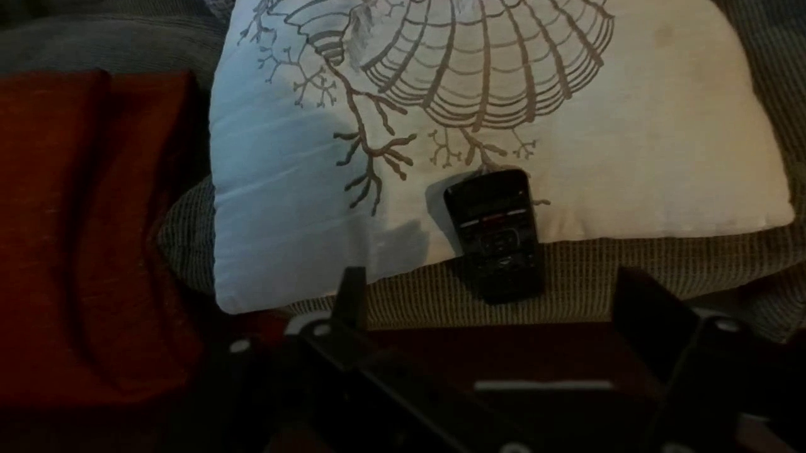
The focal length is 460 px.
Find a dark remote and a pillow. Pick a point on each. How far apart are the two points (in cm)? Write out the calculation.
Dark remote: at (488, 202), depth ~ 28.2 cm
Pillow: at (387, 98), depth ~ 31.5 cm
Difference in the image plane ~ 9.6 cm
Depth difference = 31.5 - 28.2 = 3.3 cm
Straight-line distance = sqrt(difference in the image plane**2 + depth difference**2) = sqrt(9.6**2 + 3.3**2) = 10.2 cm
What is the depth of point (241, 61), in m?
0.355
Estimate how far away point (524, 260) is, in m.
0.338
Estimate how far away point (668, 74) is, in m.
0.304
